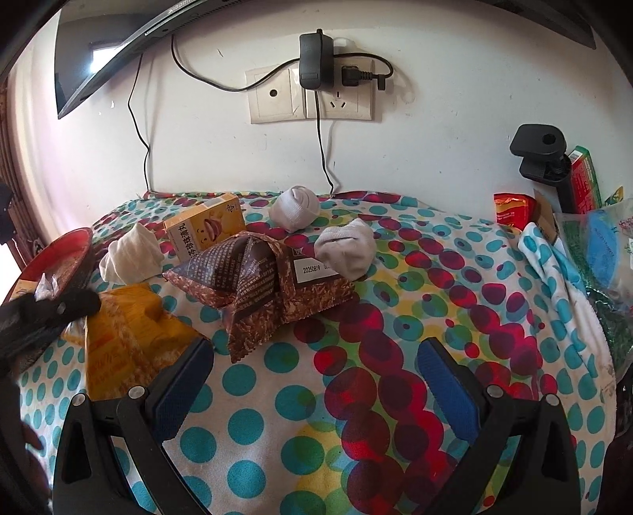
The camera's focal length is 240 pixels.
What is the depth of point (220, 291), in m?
0.15
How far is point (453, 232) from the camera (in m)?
0.26
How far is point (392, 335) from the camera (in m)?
0.16
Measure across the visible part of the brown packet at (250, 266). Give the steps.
Actual span ~ 6.7 cm
Edges: (233, 235), (282, 324)
Span in the image = sqrt((282 - 233)**2 + (324 - 235)**2) = 102 px
